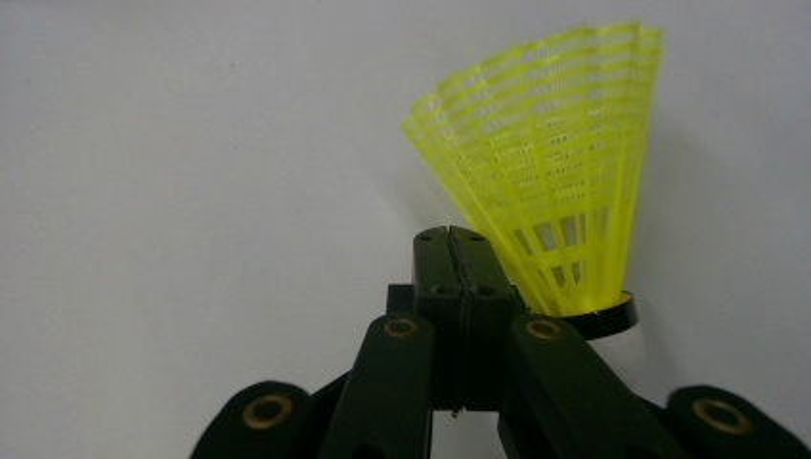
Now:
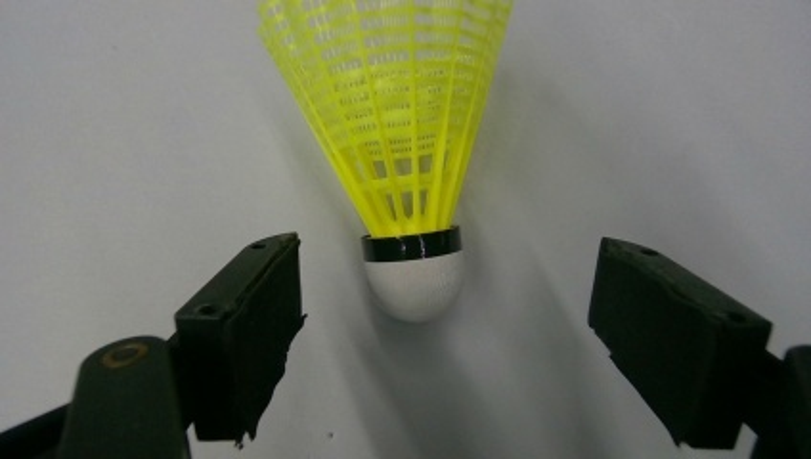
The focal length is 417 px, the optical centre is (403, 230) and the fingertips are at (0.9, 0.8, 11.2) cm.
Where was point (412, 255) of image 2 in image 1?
[598, 333]
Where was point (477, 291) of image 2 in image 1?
[660, 364]
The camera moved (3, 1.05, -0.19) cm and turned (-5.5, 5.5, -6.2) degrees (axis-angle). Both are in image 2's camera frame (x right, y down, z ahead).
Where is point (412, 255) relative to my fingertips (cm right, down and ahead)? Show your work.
Same point in image 1: (598, 333)
Lens distortion: small
Corrected for the turn = (598, 333) rotated by (5.5, -5.5, 6.2) degrees = (539, 305)
Disparity in x = 539 − 412 = 127 px
Pixels from centre = 539 − 403 = 136 px
Depth = (focal length × move right − pixels from centre × move ahead) / disparity = (417 × 3 − 136 × (-0.19)) / 127 = (1251 − (-25.84)) / 127 = 1276.84 / 127 = 10.1 cm
Right of the camera = (x − centre x) × depth / focal length = (412 − 403) × 10.1 / 417 = 0.2 cm
Down from the camera = (y − centre y) × depth / focal length = (255 − 230) × 10.1 / 417 = 0.6 cm
Offset = (right, down, depth) − fingertips = (0.2, 0.6, 10.1) − (0.9, 0.8, 11.2) = (-0.7, -0.2, -1.1) cm
Between the fingers? yes
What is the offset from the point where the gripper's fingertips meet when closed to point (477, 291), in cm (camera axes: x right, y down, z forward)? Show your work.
Same point in image 1: (660, 364)
Lens distortion: small
Corrected for the turn = (660, 364) rotated by (5.5, -5.5, 6.2) degrees = (589, 338)
Disparity in x = 589 − 477 = 112 px
Pixels from centre = 589 − 403 = 186 px
Depth = (focal length × move right − pixels from centre × move ahead) / disparity = (417 × 3 − 186 × (-0.19)) / 112 = (1251 − (-35.34)) / 112 = 1286.34 / 112 = 11.5 cm
Right of the camera = (x − centre x) × depth / focal length = (477 − 403) × 11.5 / 417 = 2.0 cm
Down from the camera = (y − centre y) × depth / focal length = (291 − 230) × 11.5 / 417 = 1.7 cm
Offset = (right, down, depth) − fingertips = (2.0, 1.7, 11.5) − (0.9, 0.8, 11.2) = (1.1, 0.9, 0.3) cm
Between the fingers? yes
